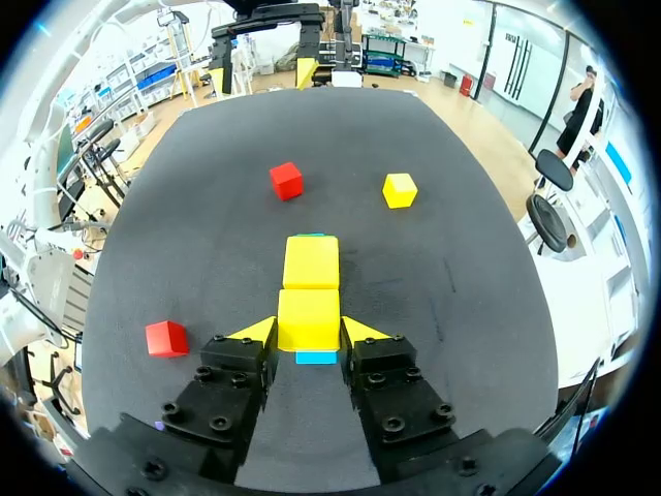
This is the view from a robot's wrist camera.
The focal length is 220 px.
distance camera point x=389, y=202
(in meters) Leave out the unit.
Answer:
0.252
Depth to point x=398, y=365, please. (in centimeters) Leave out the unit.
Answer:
6.8
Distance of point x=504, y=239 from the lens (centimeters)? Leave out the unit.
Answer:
22.6
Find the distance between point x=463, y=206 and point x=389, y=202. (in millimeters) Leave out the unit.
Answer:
119
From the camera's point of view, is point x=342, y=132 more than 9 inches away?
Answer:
Yes
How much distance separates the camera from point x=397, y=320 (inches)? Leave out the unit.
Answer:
7.3
